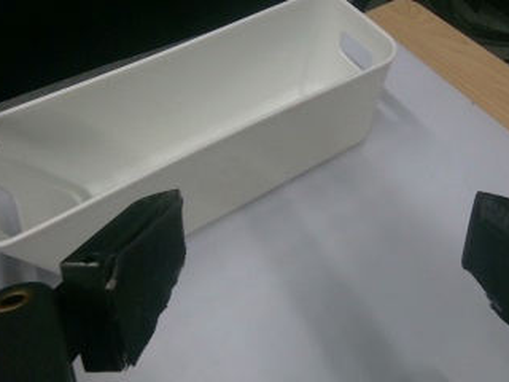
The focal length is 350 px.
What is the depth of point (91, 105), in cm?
24.0
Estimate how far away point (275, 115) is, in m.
0.21
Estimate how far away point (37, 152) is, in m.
0.24
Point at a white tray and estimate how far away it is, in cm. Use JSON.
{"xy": [218, 116], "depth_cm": 31.4}
